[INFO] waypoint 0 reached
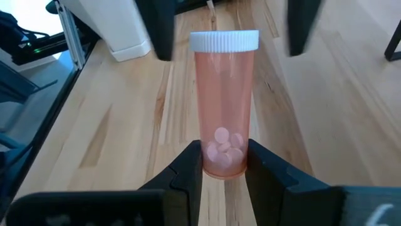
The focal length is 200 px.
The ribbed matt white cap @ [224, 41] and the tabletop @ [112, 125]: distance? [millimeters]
294 millimeters

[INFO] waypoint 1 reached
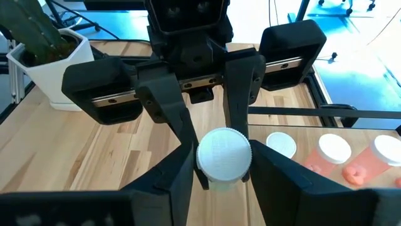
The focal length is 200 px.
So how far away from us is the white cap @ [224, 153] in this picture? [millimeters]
97 millimeters

